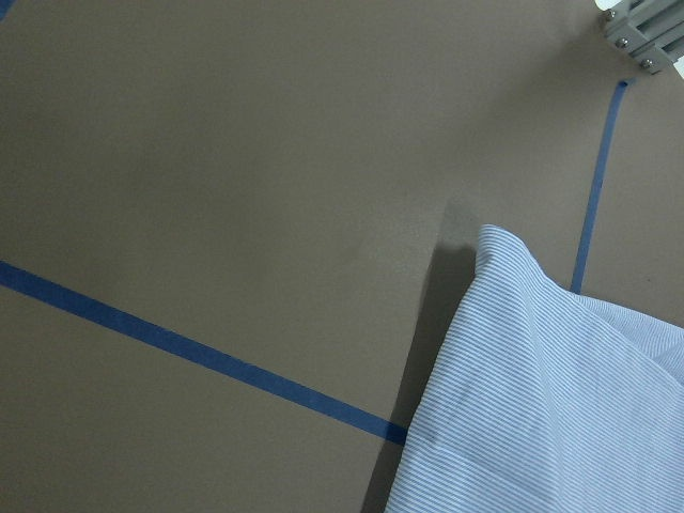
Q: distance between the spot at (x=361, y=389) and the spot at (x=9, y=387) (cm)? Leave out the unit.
17.3
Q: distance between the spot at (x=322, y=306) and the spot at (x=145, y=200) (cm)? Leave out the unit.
11.0
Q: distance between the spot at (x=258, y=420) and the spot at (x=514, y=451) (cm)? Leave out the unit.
15.4
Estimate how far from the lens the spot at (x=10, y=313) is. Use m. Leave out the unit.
0.225
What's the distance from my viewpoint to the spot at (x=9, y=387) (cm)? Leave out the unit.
22.0
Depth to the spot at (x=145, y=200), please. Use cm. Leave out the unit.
25.6
